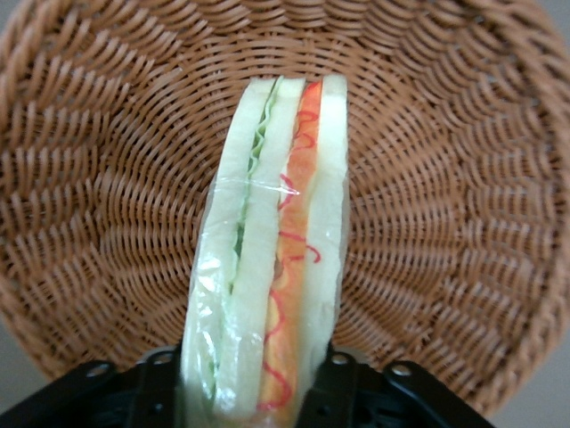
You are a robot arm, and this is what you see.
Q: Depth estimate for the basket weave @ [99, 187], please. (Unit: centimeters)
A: Roughly 19.9 centimeters from the viewpoint.
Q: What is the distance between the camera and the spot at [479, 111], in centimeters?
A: The camera is 16.5 centimeters from the spot at [479, 111].
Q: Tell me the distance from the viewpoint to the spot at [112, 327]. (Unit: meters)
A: That's 0.213 meters.
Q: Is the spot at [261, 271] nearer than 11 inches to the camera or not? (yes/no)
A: Yes.
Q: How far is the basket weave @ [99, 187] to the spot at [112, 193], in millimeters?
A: approx 8 millimeters
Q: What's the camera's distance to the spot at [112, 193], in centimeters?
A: Looks like 19.9 centimeters.
